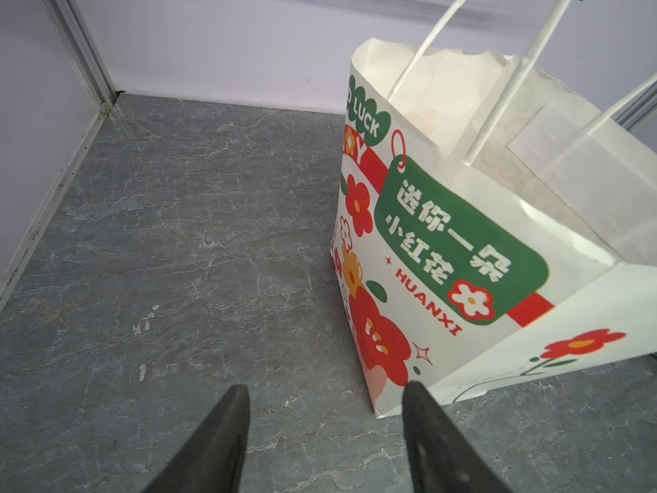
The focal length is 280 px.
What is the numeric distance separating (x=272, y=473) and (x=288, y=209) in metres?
0.316

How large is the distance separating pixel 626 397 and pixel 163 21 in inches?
34.66

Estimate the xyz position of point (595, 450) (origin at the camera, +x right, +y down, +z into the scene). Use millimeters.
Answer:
(315, 225, 338)

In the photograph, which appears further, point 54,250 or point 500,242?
point 54,250

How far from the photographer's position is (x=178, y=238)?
388 mm

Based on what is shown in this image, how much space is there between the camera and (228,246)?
394mm

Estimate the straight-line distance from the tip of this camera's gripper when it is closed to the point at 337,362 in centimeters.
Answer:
25.8

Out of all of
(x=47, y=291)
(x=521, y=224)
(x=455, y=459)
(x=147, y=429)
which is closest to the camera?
(x=455, y=459)

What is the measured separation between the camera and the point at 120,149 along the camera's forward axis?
1.488 ft

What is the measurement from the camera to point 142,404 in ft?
0.939

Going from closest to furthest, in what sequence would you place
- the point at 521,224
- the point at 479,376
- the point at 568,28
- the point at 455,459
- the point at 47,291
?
the point at 455,459 < the point at 521,224 < the point at 479,376 < the point at 47,291 < the point at 568,28

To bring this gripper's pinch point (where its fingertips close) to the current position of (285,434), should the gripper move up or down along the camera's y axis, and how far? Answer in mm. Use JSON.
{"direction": "down", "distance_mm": 137}

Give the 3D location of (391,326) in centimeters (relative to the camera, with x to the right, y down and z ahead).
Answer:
(5.1, 6.0, 22.7)

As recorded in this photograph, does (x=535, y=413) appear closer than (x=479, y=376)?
No

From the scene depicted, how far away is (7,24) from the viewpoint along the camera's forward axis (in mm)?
356

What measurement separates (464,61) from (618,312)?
0.182m

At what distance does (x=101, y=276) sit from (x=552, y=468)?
1.895 ft

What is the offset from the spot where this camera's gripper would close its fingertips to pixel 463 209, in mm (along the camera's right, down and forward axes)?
(70, -67, 44)

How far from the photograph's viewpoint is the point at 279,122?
55.2cm

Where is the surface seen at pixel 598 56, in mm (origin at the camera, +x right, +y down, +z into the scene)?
(561, -370, 586)

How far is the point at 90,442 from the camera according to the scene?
265 mm

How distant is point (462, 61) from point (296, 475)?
1.239 feet

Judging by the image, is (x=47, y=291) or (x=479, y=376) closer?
(x=479, y=376)

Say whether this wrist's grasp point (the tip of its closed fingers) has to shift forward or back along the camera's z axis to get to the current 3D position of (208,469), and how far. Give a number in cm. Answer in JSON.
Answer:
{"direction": "back", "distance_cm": 3.1}

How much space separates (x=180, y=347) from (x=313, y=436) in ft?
0.581

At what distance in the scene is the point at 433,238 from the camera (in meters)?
0.160

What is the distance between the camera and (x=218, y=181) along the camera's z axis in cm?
45.1
